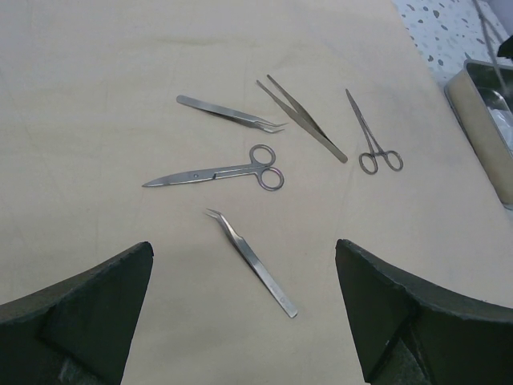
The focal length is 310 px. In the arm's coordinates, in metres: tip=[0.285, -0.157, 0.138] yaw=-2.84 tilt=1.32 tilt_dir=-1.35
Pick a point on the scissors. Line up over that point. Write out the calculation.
Scissors: pixel (255, 168)
Spot straight below the gripper: (204, 289)
Offset right in the image ≈ 0.041 m
Offset up in the image ≈ 0.121 m
Image right, in the arm's axes = (cos(yaw), sin(yaw)) = (cos(-2.84), sin(-2.84)) = (-0.955, -0.297)
Image up, in the arm's axes = (-sin(yaw), cos(yaw)) = (0.297, -0.955)
Move = offset right × image right + offset up × image up = 0.041 × (-0.955, -0.297) + 0.121 × (0.297, -0.955) = (-0.003, -0.128) m
New position = tip + move = (0.285, -0.157) + (-0.003, -0.128) = (0.282, -0.285) m
Length of the move = √((-0.003)² + (-0.128)²) = 0.128 m
Lined up to begin with (within 0.02 m)? 0.128 ≥ 0.02, so no
